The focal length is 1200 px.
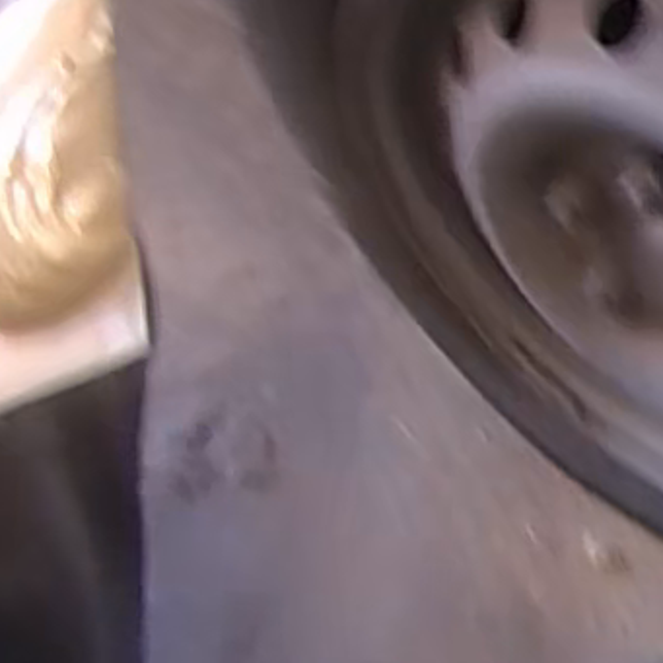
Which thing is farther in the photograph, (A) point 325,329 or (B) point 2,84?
(A) point 325,329

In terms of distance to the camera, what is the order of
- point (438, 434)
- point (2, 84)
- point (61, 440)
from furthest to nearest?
point (438, 434)
point (61, 440)
point (2, 84)

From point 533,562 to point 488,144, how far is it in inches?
14.87

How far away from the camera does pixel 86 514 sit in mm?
604

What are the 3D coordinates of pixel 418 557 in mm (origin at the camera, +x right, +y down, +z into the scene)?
(67, 174, 916)

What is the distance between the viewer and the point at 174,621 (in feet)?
2.932

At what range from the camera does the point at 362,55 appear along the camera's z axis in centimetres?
67.5

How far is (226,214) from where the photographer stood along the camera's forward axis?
1.045 meters

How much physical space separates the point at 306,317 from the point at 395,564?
0.692 feet

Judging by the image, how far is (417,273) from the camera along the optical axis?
823 mm

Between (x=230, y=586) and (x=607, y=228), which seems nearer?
(x=607, y=228)

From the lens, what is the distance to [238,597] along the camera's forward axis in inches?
35.67

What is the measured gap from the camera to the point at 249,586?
91.0 cm

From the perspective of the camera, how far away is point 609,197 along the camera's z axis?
61.2cm

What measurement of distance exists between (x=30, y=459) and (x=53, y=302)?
1.136ft

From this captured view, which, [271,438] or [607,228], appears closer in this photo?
[607,228]

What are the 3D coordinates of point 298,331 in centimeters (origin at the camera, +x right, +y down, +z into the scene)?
(-2.6, 0.1, 97.1)

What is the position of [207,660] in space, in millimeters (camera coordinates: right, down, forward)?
(-90, 240, 880)

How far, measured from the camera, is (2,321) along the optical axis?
0.284m

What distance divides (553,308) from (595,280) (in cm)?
5.8

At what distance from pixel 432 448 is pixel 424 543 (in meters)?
0.076

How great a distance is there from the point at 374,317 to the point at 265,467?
0.148m

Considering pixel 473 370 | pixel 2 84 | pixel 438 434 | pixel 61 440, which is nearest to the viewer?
pixel 2 84
